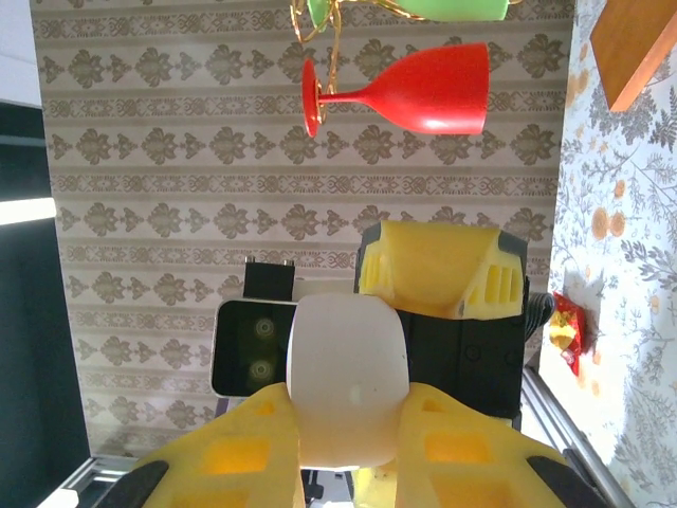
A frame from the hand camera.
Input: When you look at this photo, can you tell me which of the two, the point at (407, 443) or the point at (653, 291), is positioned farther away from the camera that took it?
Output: the point at (653, 291)
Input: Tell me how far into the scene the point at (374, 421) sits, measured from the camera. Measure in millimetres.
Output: 75 mm
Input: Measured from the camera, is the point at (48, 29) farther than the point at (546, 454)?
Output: yes
